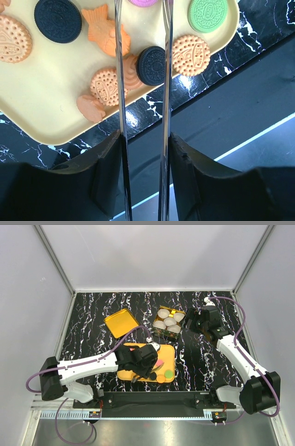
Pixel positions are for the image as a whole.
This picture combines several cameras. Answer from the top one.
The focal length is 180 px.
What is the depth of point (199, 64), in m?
0.213
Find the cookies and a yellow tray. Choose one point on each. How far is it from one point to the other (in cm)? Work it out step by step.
Cookies: pixel (57, 21), depth ≈ 18.6 cm
Yellow tray: pixel (55, 106), depth ≈ 24.0 cm
Difference across the image ≈ 9.2 cm
Depth difference = 24.0 - 18.6 = 5.4 cm
Straight-line distance = sqrt(difference across the image^2 + depth difference^2) = sqrt(9.2^2 + 5.4^2) = 10.7 cm
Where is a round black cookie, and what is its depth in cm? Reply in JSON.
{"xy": [152, 66], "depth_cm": 20.6}
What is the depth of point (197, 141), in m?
0.296
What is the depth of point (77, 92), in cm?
23.5
